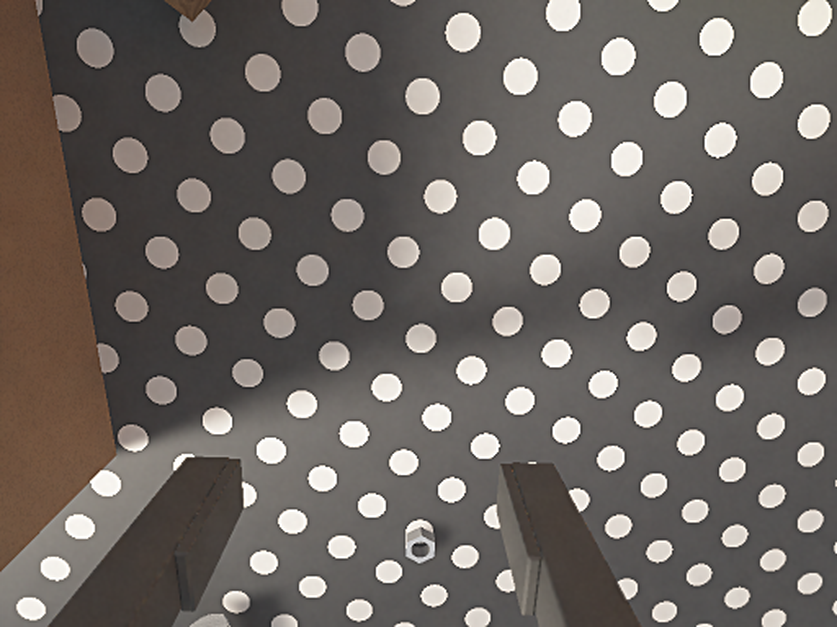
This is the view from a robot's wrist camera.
how far left-right is the spot at pixel column 97, row 172 relative to the hand
Use centimeters. Round it. left 8 centimeters
How far apart are the jaw tips and the nut near column 420, row 552, in centimeters? Round it. 8 centimeters
Relative to my fingertips, how far to the side is the spot at pixel column 743, row 172, in centimeters? Round it. right 11 centimeters
Homework: in the wrist camera image, how far above or below the gripper axis is the spot at pixel column 743, row 172, in centimeters? Round it. up 7 centimeters
In the gripper's own coordinates, how far up or down is the spot at pixel column 304, row 33 from its approach axis, in centimeters? Round it. up 10 centimeters
Given the gripper's current pointing direction, how far ahead of the fingertips is the spot at pixel column 304, row 33, in centimeters? Round it. 5 centimeters
